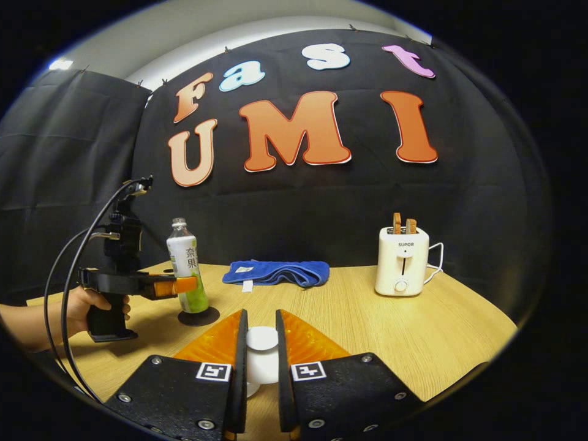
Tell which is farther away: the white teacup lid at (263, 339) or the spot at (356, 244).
The spot at (356, 244) is deeper.
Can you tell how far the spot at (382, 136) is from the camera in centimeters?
That's 48.1 cm.
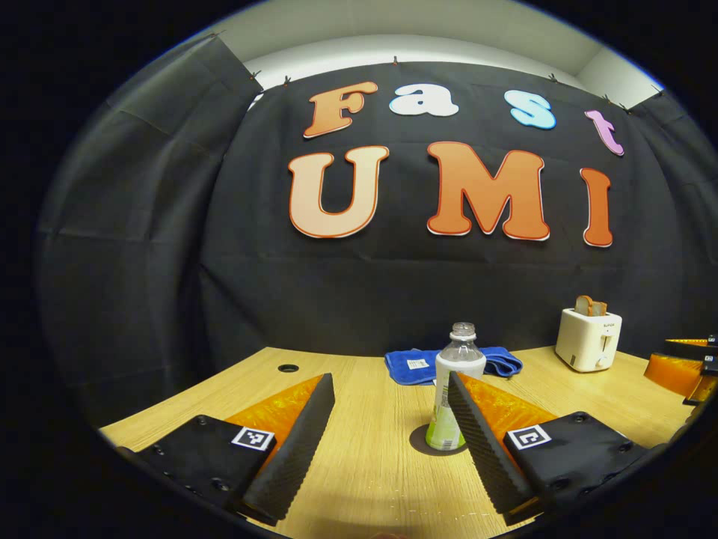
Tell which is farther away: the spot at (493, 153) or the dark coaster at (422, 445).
The spot at (493, 153) is deeper.
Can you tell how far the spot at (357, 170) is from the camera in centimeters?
That's 61.8 cm.
